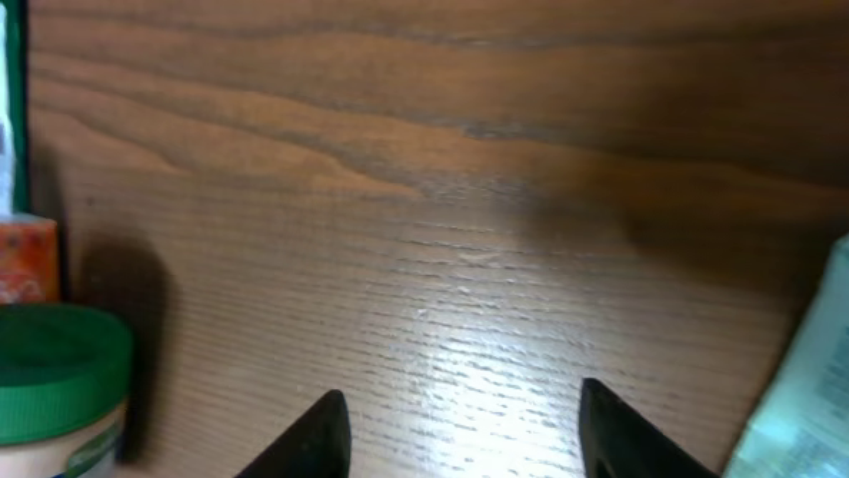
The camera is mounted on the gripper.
Would the left-right distance between the green lid and the barcoded Kimberly-Clark packet at column 823, row 455 start shrinking if the green lid rolled toward the left of the picture? no
To centre the green lid in the frame, would a left or right pan of the camera help? left
Suppose you list the objects from nearest to farthest relative to the camera. Is the barcoded Kimberly-Clark packet at column 823, row 455 listed earlier than the green lid? yes
Would the barcoded Kimberly-Clark packet at column 823, row 455 need a longer hook than the green lid to pull it in to the camera? no
Would a sideways shift to the camera's right take the gripper away from or toward the barcoded Kimberly-Clark packet at column 823, row 455? toward
Once the picture is rotated 180 degrees, which would have the larger top-origin y pixel value, the barcoded Kimberly-Clark packet at column 823, row 455 or the green lid? the green lid
